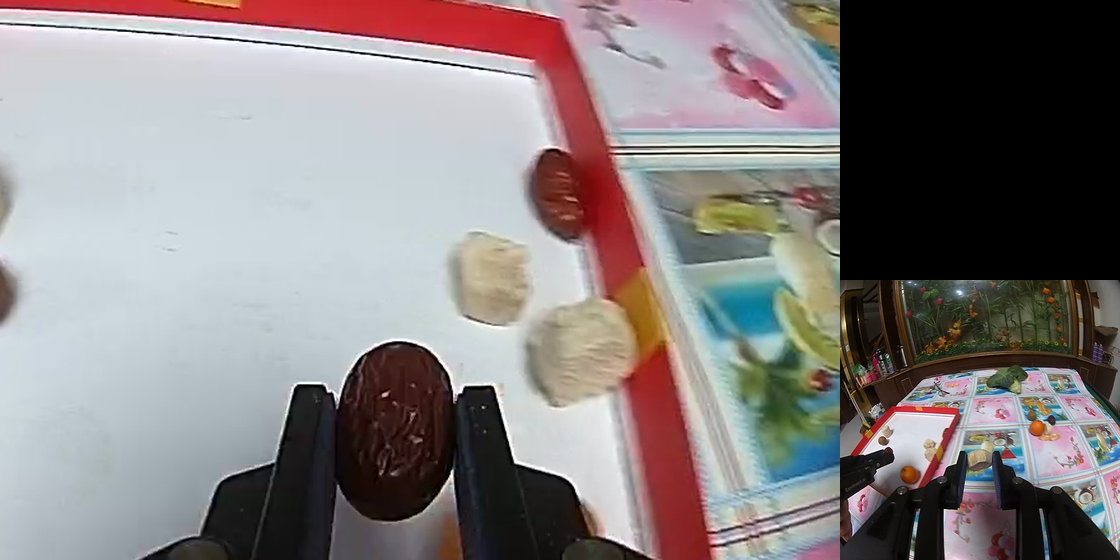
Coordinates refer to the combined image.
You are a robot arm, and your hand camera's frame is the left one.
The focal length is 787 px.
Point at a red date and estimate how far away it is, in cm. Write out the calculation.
Location: (395, 427)
Edge pixels: (395, 341), (395, 522)
Size in the image = 522 - 341 = 181 px
Real size ≈ 2.8 cm
Depth = focal length * real size / size in the image = 787 * 2.8 / 181 = 12.2 cm
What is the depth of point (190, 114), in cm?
24.4
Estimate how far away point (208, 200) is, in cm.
22.0
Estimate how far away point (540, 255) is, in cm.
22.8
